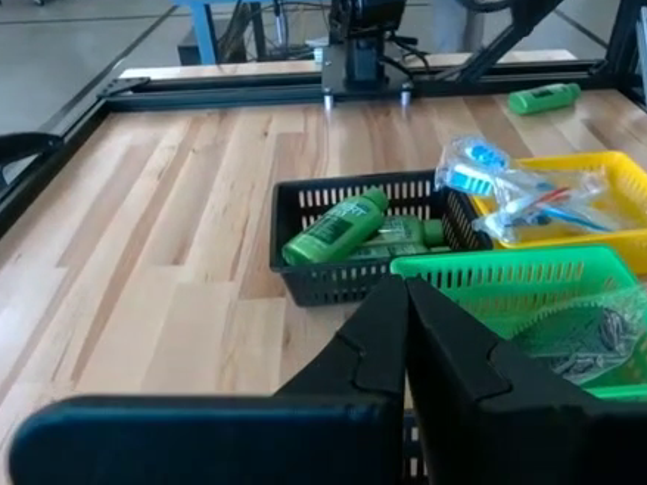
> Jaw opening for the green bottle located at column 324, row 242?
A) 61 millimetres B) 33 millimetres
B
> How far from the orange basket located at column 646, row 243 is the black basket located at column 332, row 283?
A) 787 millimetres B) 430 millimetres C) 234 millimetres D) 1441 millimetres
C
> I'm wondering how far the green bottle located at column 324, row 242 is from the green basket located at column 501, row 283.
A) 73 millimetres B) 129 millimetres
B
